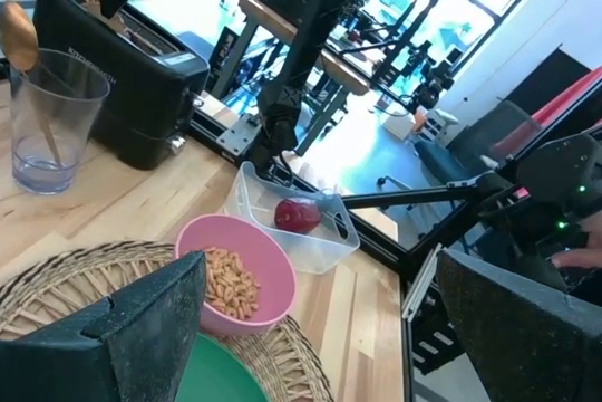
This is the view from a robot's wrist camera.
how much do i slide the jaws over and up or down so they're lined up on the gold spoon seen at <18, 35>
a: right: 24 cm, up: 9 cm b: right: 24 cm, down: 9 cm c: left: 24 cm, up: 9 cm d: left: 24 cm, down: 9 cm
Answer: c
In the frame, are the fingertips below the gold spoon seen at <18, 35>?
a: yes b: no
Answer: a
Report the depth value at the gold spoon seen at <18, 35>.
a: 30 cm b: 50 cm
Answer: a
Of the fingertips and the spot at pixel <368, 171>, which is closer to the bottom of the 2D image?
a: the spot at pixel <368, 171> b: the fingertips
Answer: b
